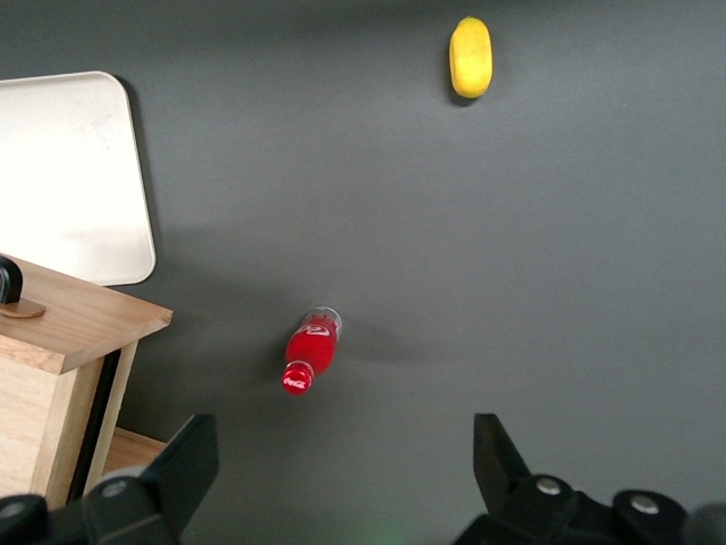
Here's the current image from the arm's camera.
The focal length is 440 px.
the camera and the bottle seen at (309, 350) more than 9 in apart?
yes
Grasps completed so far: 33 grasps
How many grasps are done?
33 grasps have been completed so far.
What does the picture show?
A dark grey surface holds a small red-labelled bottle, a yellow oblong object, a pale tray and a wooden box-like piece, with black gripper parts at the bottom edge.
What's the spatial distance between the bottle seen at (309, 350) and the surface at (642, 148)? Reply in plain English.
Between the bottle seen at (309, 350) and the surface at (642, 148), the distance is 19.1 in.
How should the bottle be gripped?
Close gently around the middle of its body, lining the jaws up across its narrow width.
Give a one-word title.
Tabletop
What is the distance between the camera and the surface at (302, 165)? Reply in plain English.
In camera coordinates, the surface at (302, 165) has a depth of 22.1 in.
